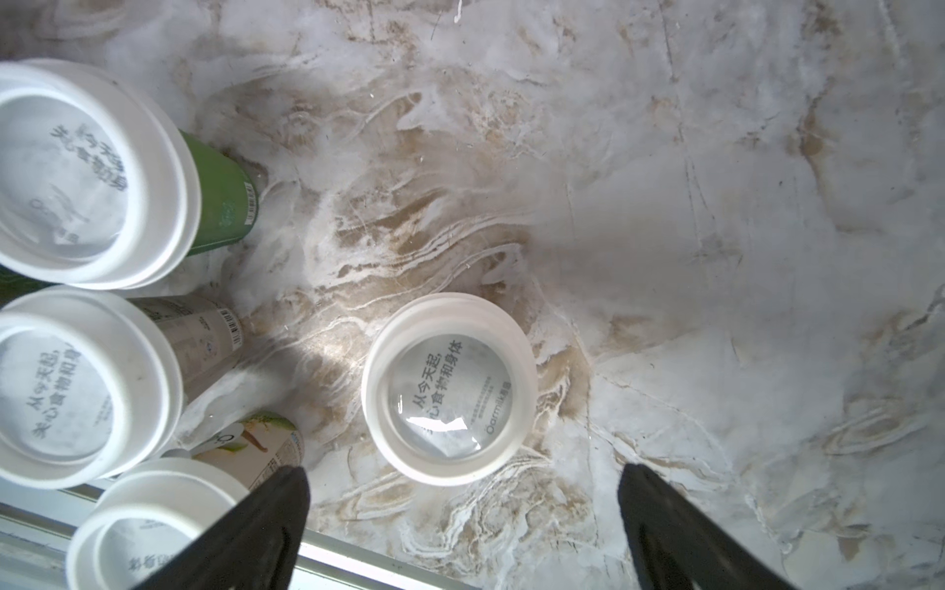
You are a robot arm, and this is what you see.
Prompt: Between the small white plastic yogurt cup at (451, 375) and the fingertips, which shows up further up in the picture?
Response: the small white plastic yogurt cup at (451, 375)

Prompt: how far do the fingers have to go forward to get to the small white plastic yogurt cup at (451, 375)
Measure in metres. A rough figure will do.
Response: 0.04 metres

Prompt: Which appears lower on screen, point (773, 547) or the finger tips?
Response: point (773, 547)

